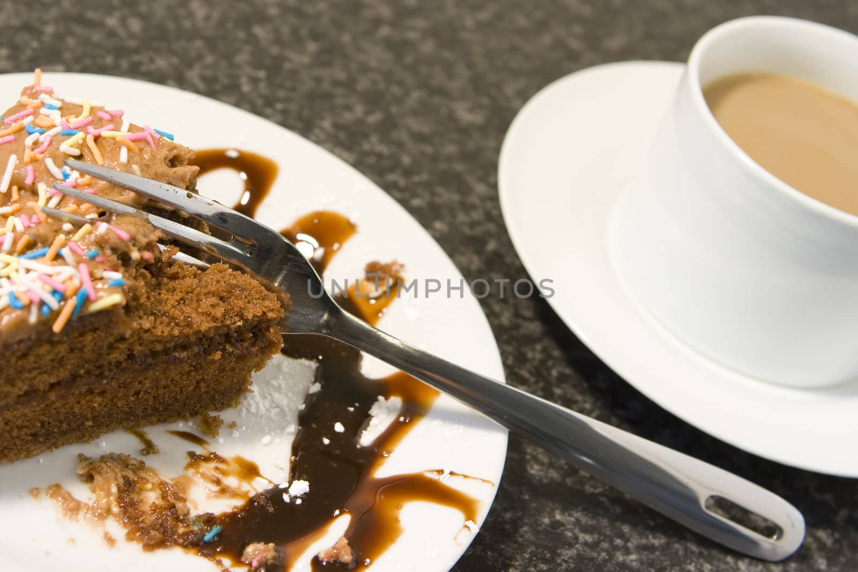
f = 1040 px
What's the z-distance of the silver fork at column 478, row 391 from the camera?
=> 8.6 inches
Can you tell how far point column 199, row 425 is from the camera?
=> 8.7 inches
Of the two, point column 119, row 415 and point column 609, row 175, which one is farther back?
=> point column 609, row 175
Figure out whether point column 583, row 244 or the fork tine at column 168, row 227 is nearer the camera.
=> the fork tine at column 168, row 227
